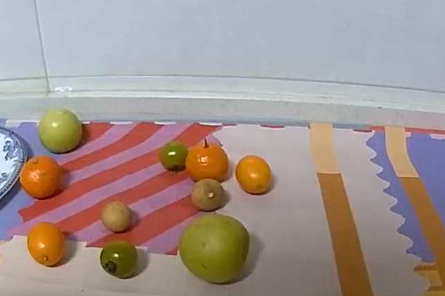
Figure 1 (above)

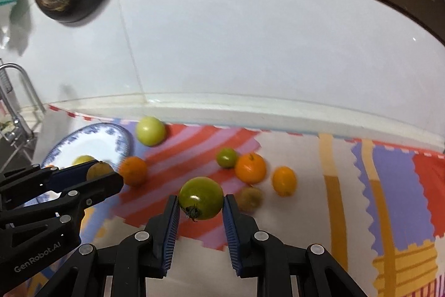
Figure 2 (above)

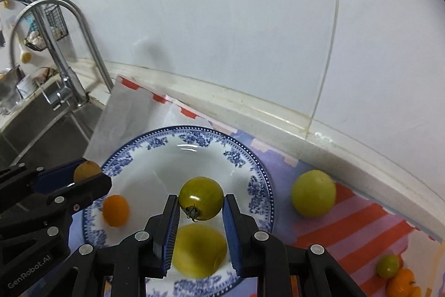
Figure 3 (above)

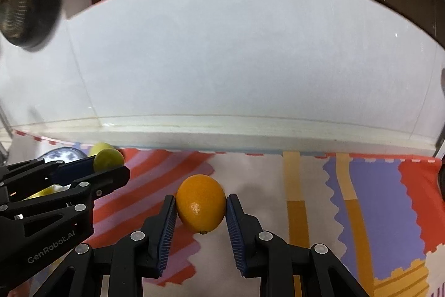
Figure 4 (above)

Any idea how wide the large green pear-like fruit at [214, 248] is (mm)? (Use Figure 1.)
My estimate is 48 mm.
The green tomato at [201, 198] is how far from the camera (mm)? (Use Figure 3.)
Roughly 107 mm.
